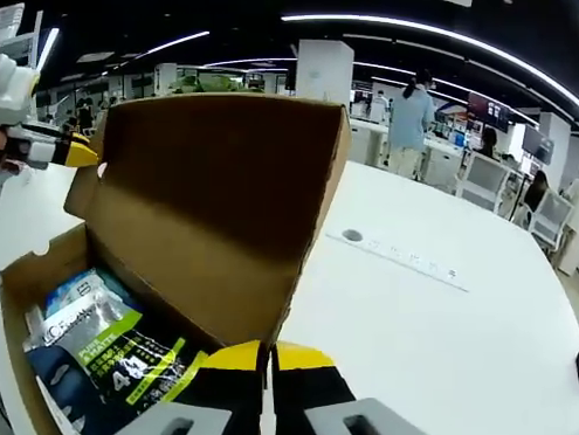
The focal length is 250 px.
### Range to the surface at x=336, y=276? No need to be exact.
35 cm

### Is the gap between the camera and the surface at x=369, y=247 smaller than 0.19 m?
nope

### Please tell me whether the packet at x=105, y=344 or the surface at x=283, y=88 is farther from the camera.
the surface at x=283, y=88

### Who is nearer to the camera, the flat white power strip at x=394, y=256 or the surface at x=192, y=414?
the surface at x=192, y=414

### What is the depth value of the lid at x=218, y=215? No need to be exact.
17 cm

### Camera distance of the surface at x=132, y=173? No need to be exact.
22 cm

